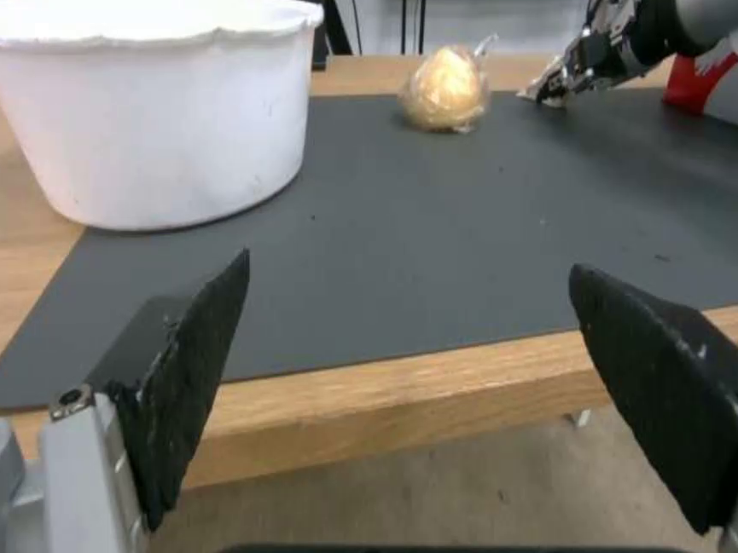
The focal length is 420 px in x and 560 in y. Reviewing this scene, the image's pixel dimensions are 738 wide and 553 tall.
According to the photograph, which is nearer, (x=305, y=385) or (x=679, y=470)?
(x=679, y=470)

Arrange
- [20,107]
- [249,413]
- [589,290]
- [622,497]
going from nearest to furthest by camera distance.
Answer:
1. [589,290]
2. [249,413]
3. [20,107]
4. [622,497]

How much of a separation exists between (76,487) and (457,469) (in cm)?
111.8

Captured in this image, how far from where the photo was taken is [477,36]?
302.4cm

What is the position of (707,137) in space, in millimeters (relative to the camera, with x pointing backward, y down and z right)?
(-433, -111, 361)

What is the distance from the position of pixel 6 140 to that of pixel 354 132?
32.2 centimetres

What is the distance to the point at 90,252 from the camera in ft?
0.812

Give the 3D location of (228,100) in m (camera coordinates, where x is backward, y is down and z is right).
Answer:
(-0.243, -0.077, -0.082)

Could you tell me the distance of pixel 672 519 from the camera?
1006mm

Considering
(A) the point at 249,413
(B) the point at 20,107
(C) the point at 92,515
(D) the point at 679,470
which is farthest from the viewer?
(B) the point at 20,107

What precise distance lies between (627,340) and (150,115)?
235 millimetres

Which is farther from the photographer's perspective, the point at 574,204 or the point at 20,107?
the point at 574,204

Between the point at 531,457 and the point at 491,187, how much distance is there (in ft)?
3.100

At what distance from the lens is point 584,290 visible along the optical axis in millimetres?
119

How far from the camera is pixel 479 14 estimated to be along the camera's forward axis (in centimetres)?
302.4

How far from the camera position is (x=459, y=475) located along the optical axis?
107.2 cm

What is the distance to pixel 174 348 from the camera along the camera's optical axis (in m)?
0.088

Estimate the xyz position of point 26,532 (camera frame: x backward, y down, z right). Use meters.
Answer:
(-0.073, 0.034, -0.060)

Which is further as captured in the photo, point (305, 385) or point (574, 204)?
point (574, 204)

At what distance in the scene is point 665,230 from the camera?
281 mm

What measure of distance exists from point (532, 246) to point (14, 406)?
0.885 ft

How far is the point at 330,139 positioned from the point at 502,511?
88.8cm

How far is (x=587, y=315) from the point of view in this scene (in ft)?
0.385
